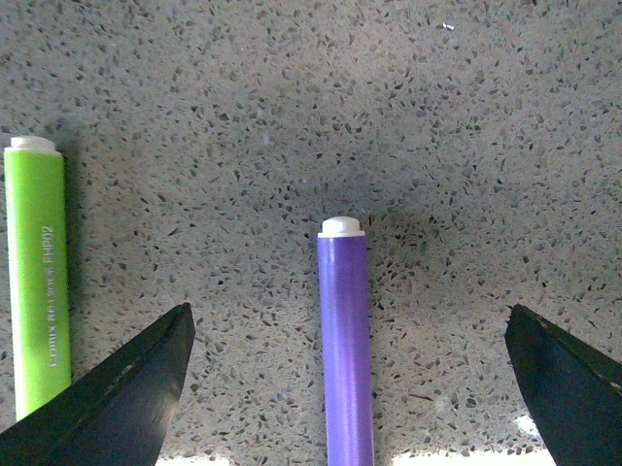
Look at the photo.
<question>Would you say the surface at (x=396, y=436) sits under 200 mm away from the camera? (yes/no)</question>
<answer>yes</answer>
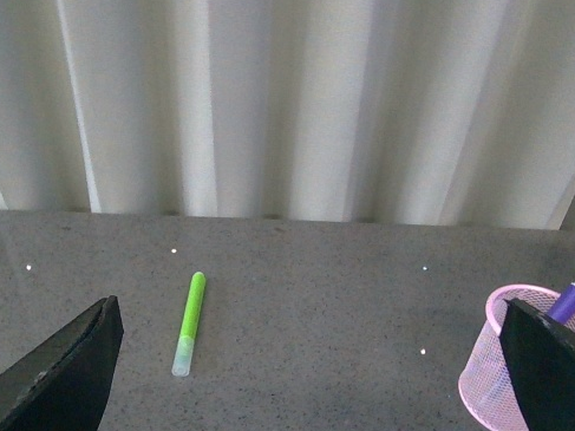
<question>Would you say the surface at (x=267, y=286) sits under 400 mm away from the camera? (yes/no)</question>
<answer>no</answer>
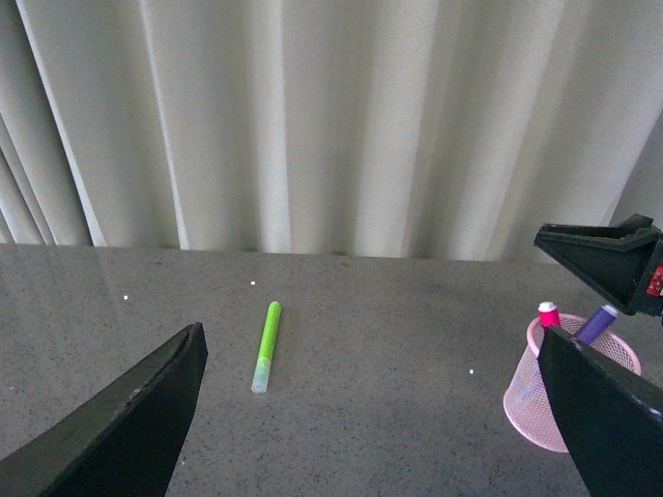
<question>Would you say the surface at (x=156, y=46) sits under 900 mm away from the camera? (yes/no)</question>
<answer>yes</answer>
